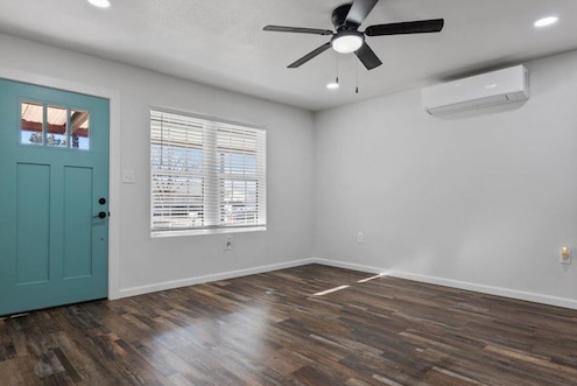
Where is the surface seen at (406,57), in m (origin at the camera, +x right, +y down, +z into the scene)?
(1.22, -1.41, 3.75)

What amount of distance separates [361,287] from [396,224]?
3.73 ft

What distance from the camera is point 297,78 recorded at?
4.38 meters

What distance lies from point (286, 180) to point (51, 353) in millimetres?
3899

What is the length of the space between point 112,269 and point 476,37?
4311 millimetres

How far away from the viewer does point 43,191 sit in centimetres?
328

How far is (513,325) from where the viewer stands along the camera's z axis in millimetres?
3077

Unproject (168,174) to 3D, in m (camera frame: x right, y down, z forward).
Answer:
(-1.48, -0.23, 4.24)

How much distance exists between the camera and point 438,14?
294 centimetres

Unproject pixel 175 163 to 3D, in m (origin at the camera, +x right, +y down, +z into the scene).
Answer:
(-1.42, -0.36, 4.32)

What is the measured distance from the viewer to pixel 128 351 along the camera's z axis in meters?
2.41

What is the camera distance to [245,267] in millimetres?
4983

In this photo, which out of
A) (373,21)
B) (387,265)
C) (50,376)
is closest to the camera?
(50,376)

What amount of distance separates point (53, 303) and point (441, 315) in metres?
3.76

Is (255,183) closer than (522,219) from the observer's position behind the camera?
No

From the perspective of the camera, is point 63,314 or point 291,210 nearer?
point 63,314

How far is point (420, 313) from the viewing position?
3388 millimetres

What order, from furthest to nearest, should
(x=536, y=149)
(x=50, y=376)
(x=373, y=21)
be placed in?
(x=536, y=149)
(x=373, y=21)
(x=50, y=376)

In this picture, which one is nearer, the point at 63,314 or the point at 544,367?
the point at 544,367

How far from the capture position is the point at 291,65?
3221mm

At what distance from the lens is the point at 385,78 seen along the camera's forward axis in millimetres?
4393

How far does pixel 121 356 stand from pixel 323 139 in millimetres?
4508

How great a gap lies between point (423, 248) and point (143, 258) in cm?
354
